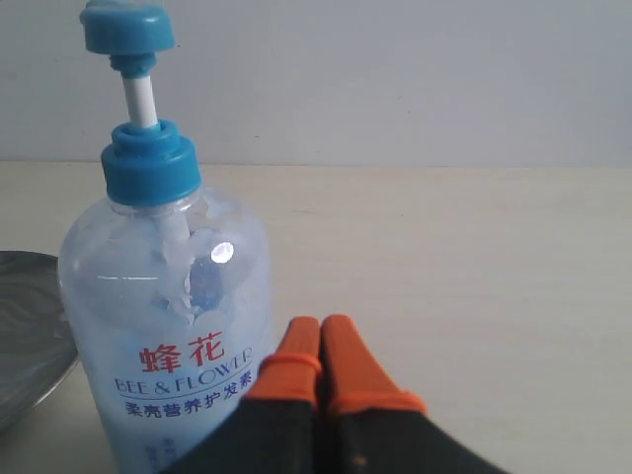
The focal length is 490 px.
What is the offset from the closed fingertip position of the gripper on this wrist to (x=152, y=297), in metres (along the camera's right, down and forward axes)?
(-0.061, -0.005, 0.060)

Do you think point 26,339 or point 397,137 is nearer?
point 26,339

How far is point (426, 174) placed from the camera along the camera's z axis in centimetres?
67.8

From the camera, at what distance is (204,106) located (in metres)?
0.678

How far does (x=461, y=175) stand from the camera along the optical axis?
2.206 feet

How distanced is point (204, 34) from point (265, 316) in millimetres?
506

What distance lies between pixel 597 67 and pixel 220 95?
48.3 cm

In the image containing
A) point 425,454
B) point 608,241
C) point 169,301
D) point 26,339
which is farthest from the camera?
point 608,241

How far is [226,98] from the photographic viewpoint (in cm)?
66.9

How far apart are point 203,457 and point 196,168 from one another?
0.144m

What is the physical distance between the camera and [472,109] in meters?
0.648

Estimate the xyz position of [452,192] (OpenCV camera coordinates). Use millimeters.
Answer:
(178, -34, 629)

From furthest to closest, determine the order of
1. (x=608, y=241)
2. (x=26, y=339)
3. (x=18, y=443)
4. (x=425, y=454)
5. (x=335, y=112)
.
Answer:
(x=335, y=112) → (x=608, y=241) → (x=26, y=339) → (x=18, y=443) → (x=425, y=454)

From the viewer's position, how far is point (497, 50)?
0.607m

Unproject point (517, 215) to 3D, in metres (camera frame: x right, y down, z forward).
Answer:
(0.238, -0.004, 0.574)

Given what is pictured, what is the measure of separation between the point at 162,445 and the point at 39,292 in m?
0.310

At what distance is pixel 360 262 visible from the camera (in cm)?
49.7

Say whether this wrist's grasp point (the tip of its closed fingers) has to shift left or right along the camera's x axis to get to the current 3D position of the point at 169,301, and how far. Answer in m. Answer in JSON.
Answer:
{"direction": "left", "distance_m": 0.055}

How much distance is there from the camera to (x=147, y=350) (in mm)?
184

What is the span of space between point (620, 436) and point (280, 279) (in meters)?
0.290

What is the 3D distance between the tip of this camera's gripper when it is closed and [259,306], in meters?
0.097

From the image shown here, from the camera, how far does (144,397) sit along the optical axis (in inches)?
7.74

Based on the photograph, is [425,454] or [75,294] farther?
[75,294]

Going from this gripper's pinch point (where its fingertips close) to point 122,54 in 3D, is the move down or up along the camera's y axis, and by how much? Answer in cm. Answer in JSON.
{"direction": "up", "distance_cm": 8.8}

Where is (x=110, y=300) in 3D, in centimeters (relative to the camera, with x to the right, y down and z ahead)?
(-7.6, 3.0, 18.1)

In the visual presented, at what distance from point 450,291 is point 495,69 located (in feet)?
1.055
